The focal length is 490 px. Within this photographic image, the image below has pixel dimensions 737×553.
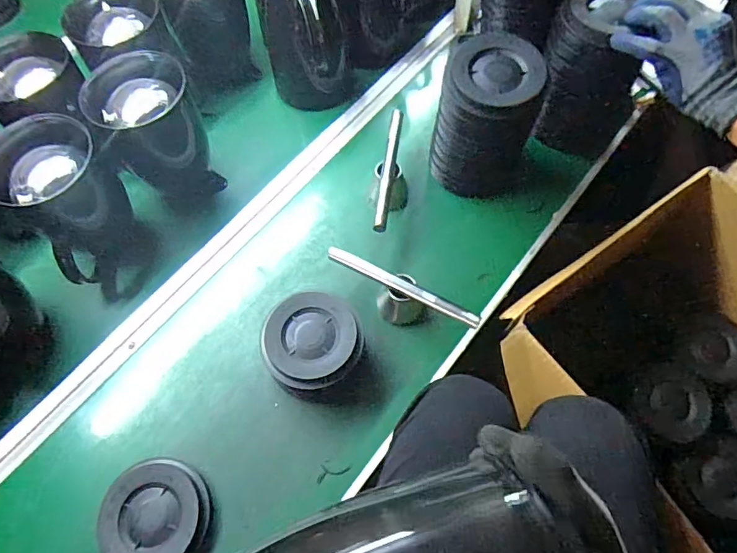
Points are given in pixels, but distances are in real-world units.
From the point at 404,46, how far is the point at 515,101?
0.338 metres

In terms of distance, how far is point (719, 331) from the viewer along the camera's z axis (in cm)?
82.5

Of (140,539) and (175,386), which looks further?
(175,386)

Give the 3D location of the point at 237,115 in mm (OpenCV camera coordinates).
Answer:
(-218, -265, 804)

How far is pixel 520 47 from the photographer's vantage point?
605 millimetres

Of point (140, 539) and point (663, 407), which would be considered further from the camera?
point (663, 407)

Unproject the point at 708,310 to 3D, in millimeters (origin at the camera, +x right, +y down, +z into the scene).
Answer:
(551, 55, 834)

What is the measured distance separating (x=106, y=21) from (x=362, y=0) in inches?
14.41

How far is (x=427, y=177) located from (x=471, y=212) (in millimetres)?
88

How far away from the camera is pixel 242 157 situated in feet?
2.675

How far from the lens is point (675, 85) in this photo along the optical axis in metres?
0.598

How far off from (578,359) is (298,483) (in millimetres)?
495

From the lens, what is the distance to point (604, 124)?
2.629ft

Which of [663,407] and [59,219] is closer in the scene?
[59,219]

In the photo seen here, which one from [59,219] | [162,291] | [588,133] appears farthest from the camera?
[588,133]

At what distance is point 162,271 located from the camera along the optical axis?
743 mm

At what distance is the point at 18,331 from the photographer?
2.056 ft

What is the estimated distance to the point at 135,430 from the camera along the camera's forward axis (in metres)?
0.594

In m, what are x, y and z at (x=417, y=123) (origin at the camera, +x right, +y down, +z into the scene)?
(0.083, -0.264, 0.857)

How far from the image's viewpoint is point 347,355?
578 mm

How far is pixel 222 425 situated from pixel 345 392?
15.7 centimetres

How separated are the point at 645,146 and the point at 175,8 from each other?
75.9 cm

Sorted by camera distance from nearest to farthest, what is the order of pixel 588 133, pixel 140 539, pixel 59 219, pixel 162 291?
pixel 140 539, pixel 59 219, pixel 162 291, pixel 588 133
